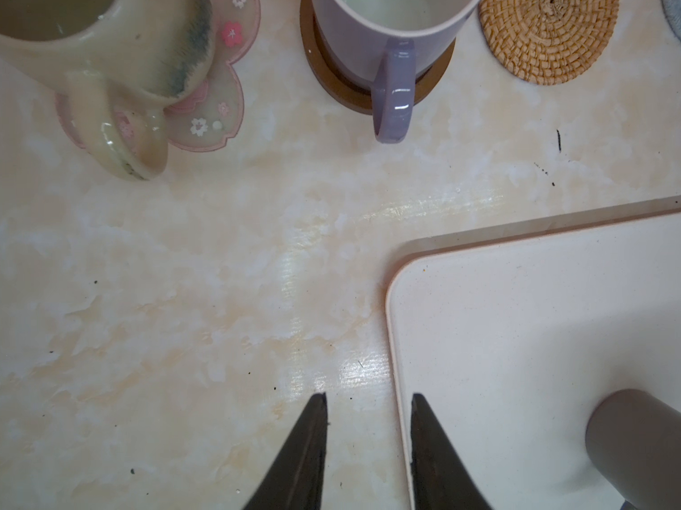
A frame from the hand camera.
(1) Tell me whether the brown coaster near (545, 15) or the beige-olive cup near (110, 38) is closer to the end effector's fingertips.
Solution: the beige-olive cup
(2) Looking at the image, is the pink flower coaster near (205, 118) situated on the gripper's left or right?
Solution: left
(3) What is the remaining forward travel for the fingers to reach the pink flower coaster near (205, 118) in cm?
Solution: 16.4 cm
